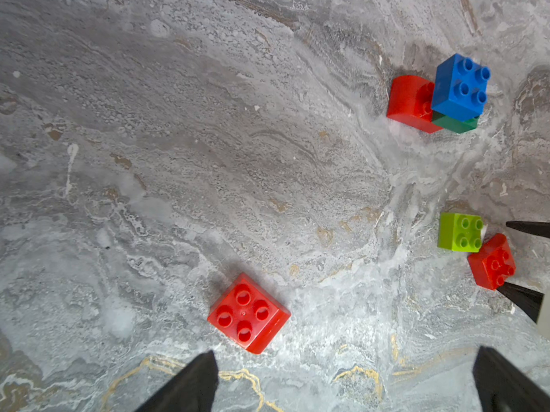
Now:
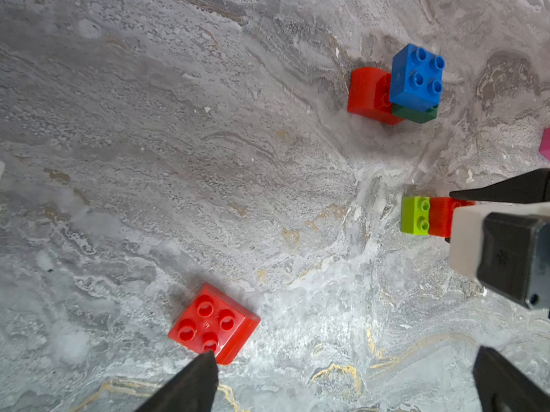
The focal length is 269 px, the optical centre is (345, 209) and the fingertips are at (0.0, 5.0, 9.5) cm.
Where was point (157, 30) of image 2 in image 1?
[217, 32]
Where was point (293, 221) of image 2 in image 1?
[328, 220]
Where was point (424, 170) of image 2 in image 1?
[457, 180]
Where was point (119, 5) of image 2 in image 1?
[187, 8]
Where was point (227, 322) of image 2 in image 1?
[262, 312]
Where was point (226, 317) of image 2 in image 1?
[261, 308]
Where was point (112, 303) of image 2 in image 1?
[157, 284]
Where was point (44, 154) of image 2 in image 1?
[112, 140]
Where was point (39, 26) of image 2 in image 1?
[118, 25]
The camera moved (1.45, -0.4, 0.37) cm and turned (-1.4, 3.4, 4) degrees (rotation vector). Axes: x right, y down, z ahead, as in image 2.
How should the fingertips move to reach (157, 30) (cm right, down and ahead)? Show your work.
Same point in image 1: (217, 32)
Lens distortion: small, but non-square pixels can throw off triangulation
Depth ≈ 16.8 cm
Right of the camera ≈ -11.8 cm
Down from the camera ≈ -10.5 cm
From the fingertips = (right, down, depth) - fingertips = (-11.8, -10.5, 16.8) - (0.0, 5.0, 9.5) = (-11.8, -15.5, 7.3) cm
Between the fingers? no
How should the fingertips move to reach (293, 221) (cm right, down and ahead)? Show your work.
Same point in image 1: (328, 220)
Lens distortion: small
Without the rotation = (328, 220) rotated by (1.4, -3.4, -4) degrees = (313, 215)
Parallax in x = 313 - 293 = 20 px
Pixels from centre = 313 - 345 = -32 px
Depth = (focal length · move right - pixels from centre · move ahead) / parallax = (269 · 1.45 - (-32) · 0.37) / 20 = (390.05 - (-11.84)) / 20 = 401.89 / 20 = 20.1 cm
Right of the camera = (x - centre x) · depth / focal length = (293 - 345) · 20.1 / 269 = -3.9 cm
Down from the camera = (y - centre y) · depth / focal length = (221 - 209) · 20.1 / 269 = 0.9 cm
From the fingertips = (right, down, depth) - fingertips = (-3.9, 0.9, 20.1) - (0.0, 5.0, 9.5) = (-3.9, -4.1, 10.6) cm
Between the fingers? no
